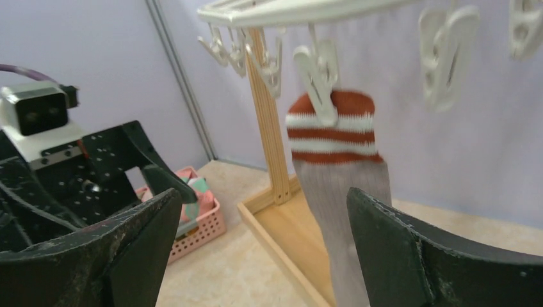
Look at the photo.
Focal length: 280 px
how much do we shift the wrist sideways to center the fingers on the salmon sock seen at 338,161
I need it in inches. Right 2.1 in
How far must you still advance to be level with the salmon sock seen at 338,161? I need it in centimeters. 4.6 cm
